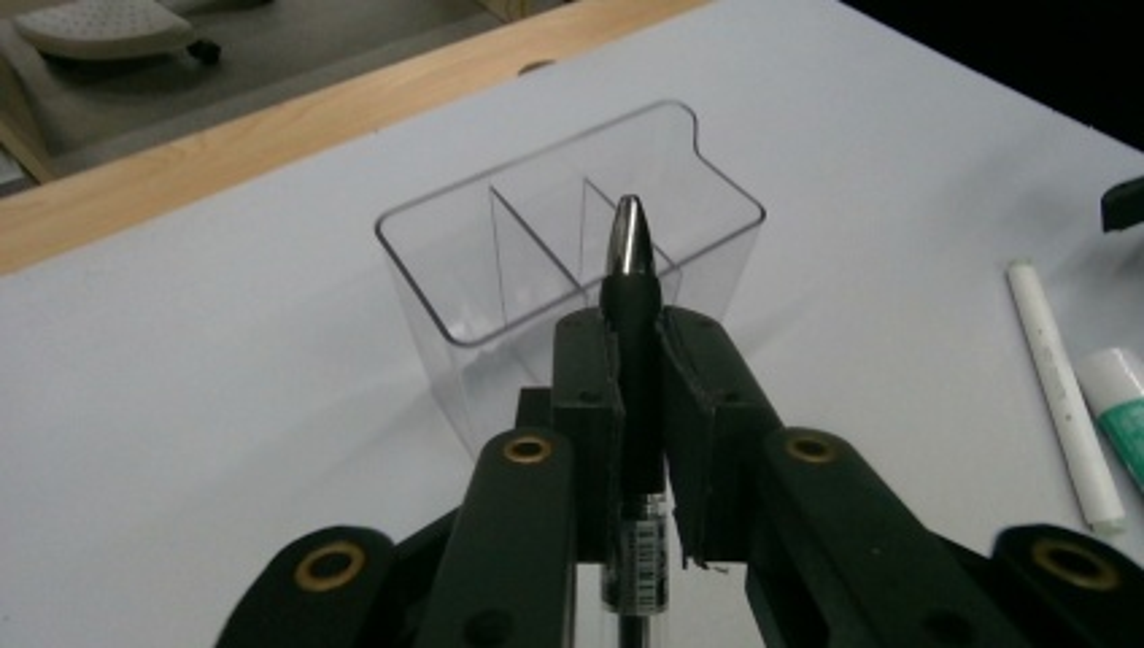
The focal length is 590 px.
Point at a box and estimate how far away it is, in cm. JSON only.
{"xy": [495, 244], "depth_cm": 22.9}
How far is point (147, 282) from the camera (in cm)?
29.8
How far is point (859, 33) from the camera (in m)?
0.467
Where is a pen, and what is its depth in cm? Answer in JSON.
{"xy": [632, 584], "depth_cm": 8.4}
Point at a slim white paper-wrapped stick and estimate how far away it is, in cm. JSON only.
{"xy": [1102, 506], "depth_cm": 23.7}
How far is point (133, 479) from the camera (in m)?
0.238
